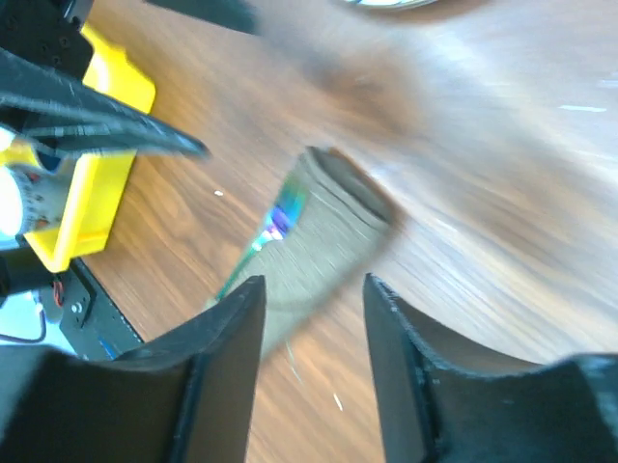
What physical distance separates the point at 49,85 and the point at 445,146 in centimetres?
21.5

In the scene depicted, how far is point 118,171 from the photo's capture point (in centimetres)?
40.6

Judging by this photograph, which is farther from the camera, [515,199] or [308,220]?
[308,220]

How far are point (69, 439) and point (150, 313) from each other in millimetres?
443

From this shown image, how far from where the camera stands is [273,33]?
11.99 inches

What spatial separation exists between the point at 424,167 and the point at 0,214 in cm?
43.3

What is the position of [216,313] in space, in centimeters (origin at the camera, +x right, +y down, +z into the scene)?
(-2.7, 2.0, 10.3)

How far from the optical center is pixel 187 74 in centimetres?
35.9

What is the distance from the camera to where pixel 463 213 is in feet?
0.820

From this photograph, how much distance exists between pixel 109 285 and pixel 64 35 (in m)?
0.363

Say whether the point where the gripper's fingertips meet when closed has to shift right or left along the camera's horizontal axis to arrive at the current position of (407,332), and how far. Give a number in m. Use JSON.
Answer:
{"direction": "right", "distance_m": 0.022}

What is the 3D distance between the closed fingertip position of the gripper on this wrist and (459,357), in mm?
84

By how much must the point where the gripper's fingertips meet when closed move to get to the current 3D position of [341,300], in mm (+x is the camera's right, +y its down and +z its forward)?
(21, 33, 157)

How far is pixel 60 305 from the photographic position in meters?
0.527

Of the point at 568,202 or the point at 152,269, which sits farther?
the point at 152,269

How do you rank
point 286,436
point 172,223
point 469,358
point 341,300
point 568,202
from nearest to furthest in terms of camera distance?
1. point 469,358
2. point 568,202
3. point 341,300
4. point 286,436
5. point 172,223

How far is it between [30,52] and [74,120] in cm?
4.1

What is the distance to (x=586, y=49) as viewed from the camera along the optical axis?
0.206 m

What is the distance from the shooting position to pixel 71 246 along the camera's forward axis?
0.410 metres

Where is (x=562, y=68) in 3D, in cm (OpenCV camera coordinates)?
(13.9, -9.5, 21.2)

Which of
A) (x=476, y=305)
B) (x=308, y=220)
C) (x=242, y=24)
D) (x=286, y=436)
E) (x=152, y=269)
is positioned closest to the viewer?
(x=242, y=24)

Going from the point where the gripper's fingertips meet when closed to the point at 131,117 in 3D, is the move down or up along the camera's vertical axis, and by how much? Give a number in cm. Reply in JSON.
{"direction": "up", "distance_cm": 6.9}

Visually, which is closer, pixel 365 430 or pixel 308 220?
pixel 308 220

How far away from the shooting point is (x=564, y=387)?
35 mm

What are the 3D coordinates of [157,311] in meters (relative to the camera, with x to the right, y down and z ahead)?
(-0.182, 0.084, 0.433)

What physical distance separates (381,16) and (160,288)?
34.6cm

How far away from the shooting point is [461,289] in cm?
25.7
